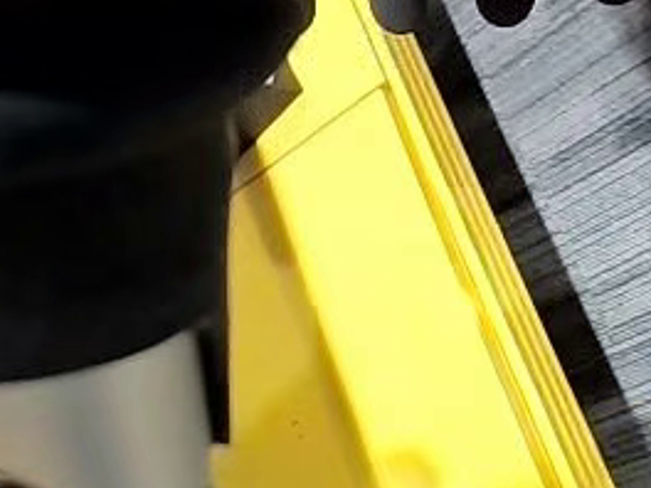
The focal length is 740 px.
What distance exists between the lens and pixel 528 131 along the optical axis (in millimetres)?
637

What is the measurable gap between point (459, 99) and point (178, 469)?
640 mm

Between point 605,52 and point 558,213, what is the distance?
146 mm

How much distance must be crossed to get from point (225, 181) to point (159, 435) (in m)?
0.024

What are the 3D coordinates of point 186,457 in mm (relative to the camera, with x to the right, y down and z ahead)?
(-13, 20, 77)

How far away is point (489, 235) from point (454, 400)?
10.8 cm

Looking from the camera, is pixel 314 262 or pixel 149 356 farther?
pixel 314 262

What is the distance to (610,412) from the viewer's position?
2.042 ft

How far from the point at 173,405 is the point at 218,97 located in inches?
1.17

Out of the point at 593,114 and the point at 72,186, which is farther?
the point at 593,114

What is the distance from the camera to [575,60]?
59.5cm

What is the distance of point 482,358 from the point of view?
45.8 centimetres

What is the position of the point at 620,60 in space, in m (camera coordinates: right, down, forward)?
(0.243, -0.150, 0.569)

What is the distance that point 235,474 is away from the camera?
22.42 inches

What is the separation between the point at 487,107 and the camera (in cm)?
66.2

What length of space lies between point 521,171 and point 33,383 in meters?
0.619

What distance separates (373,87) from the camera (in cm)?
48.7

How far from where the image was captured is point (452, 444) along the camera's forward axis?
47.8 centimetres

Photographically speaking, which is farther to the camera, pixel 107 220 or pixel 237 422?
pixel 237 422

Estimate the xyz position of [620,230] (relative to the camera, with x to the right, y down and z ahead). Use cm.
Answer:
(24.7, -0.8, 59.2)

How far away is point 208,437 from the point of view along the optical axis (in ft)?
0.261
